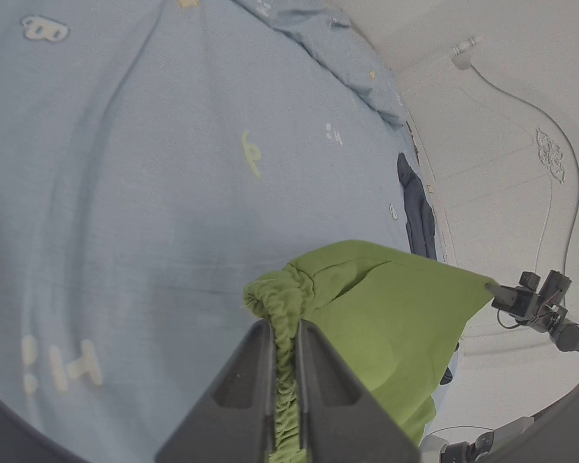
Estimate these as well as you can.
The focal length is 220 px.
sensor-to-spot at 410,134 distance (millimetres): 931
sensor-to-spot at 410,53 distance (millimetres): 1025
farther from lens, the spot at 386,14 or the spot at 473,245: spot at 386,14
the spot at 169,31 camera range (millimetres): 166
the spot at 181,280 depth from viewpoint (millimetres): 145
